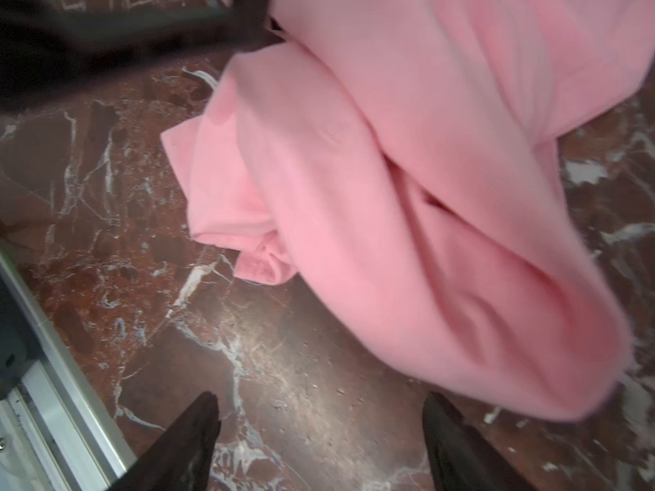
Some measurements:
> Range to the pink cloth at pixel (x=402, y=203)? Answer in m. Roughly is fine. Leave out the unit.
0.10
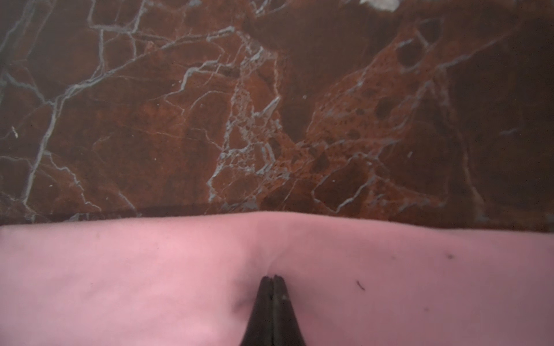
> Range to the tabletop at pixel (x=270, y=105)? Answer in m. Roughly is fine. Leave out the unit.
0.10
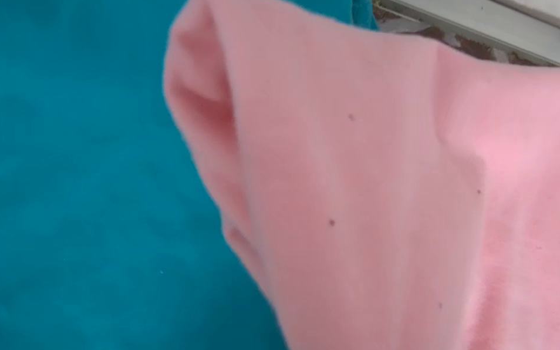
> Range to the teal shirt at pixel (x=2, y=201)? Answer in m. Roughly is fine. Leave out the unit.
0.18
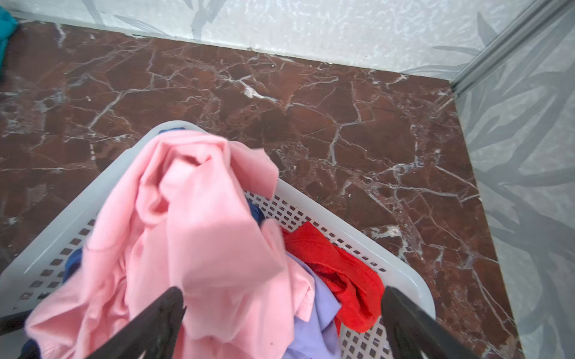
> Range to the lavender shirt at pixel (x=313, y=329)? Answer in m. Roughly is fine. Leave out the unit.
0.18
